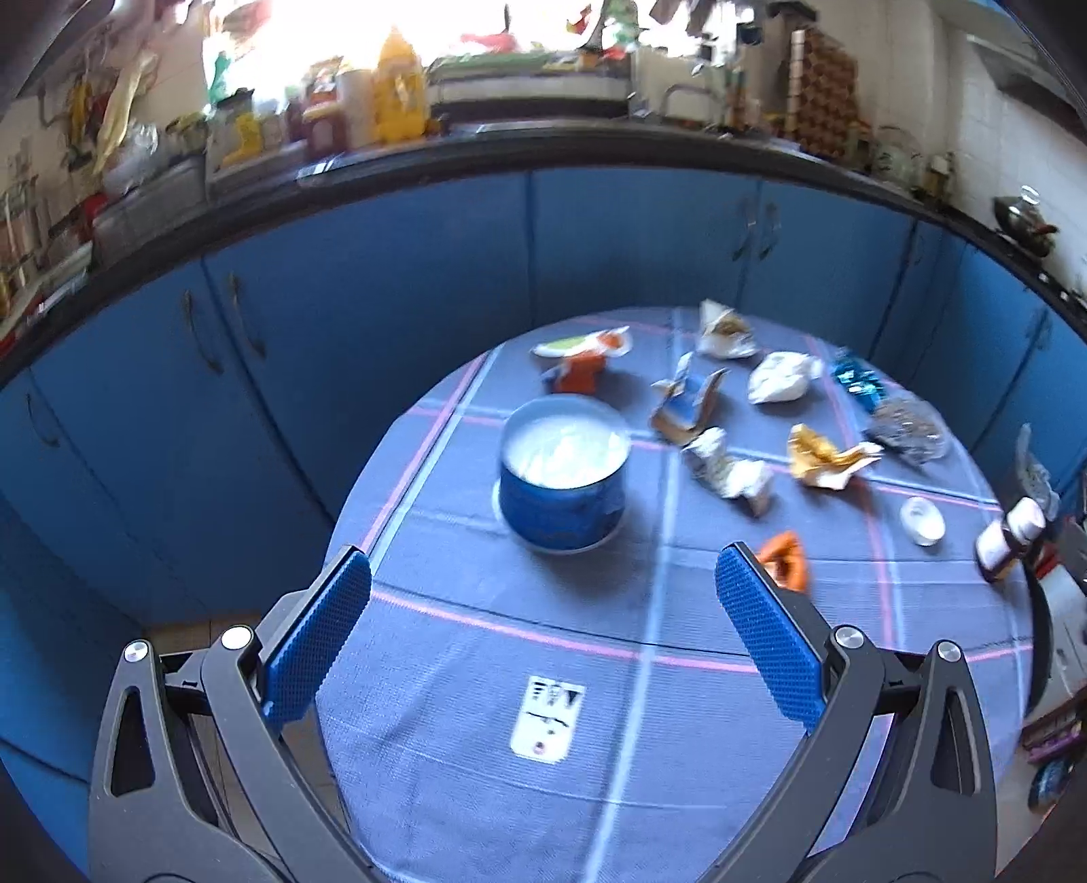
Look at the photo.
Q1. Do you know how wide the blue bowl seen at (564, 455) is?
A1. 6.5 cm

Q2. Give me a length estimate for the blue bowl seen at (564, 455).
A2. 9.2 cm

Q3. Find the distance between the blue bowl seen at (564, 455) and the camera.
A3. 22.2 cm

